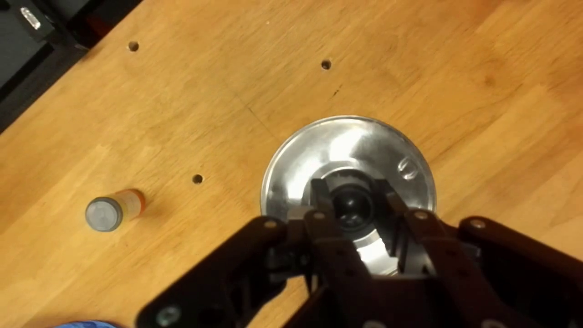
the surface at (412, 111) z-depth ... 31.0 cm
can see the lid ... true
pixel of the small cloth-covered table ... no small cloth-covered table in this image
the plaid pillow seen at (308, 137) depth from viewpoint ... not in the image
